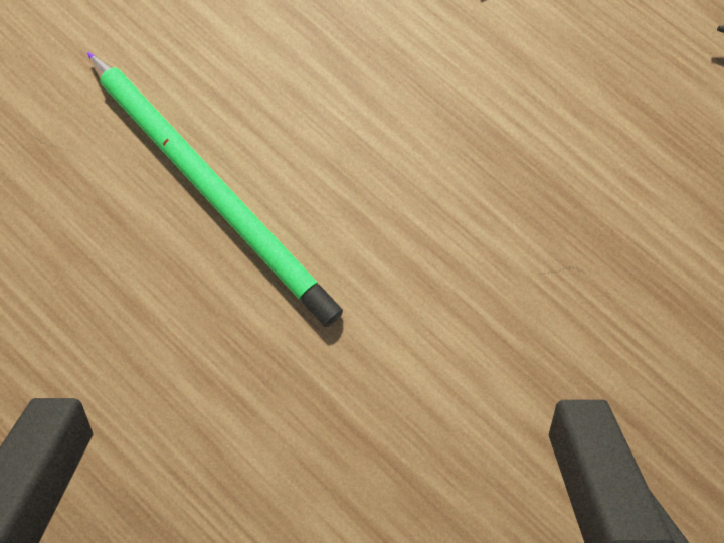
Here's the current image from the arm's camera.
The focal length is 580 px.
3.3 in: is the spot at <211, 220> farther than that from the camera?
yes
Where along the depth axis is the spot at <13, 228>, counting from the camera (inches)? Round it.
8 in
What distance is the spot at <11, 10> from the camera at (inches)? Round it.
9 in
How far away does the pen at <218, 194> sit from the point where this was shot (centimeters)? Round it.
20 cm
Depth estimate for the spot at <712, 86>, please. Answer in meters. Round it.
0.22 m
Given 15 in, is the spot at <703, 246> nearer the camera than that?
yes
